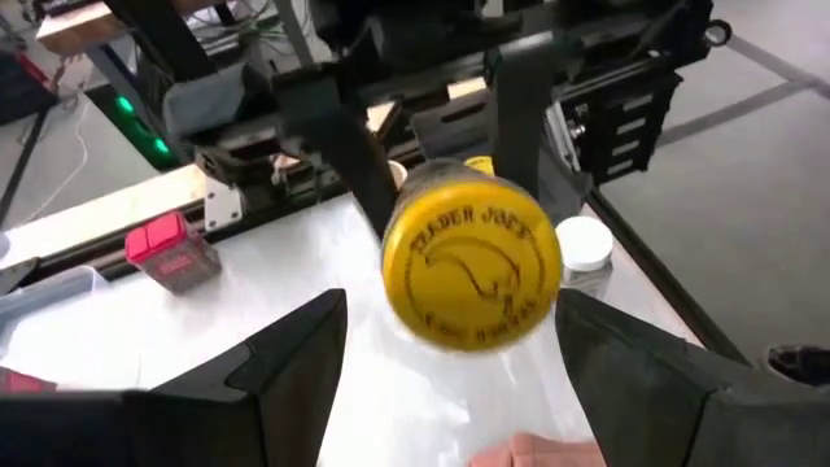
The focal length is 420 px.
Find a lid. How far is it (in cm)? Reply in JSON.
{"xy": [471, 248], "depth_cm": 10.8}
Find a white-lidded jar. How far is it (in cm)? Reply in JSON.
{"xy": [584, 234], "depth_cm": 32.8}
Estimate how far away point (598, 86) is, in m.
0.562
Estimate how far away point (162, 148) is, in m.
1.908
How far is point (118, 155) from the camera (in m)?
2.279
